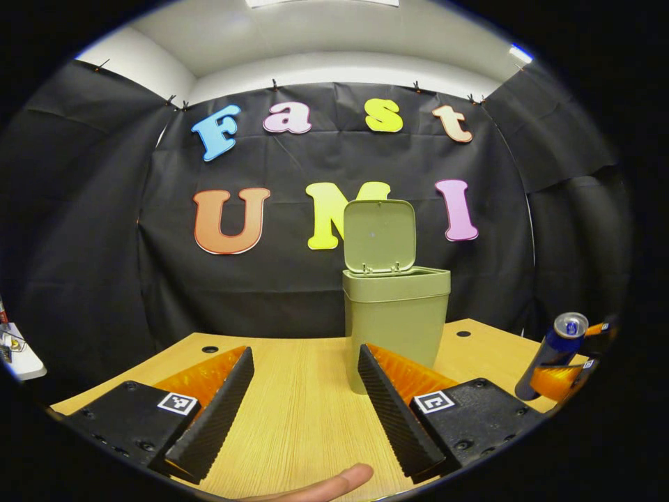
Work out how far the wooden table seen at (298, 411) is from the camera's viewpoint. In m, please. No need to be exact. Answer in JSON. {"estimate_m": 0.29}
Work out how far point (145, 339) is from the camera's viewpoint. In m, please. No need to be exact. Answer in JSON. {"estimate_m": 0.55}
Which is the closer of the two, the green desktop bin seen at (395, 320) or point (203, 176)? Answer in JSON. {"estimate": "green desktop bin seen at (395, 320)"}
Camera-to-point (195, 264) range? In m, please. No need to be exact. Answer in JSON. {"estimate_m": 0.69}
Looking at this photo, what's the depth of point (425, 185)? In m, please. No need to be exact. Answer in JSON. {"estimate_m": 0.87}
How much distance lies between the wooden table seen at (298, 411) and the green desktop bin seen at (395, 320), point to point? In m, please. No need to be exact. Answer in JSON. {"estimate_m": 0.25}
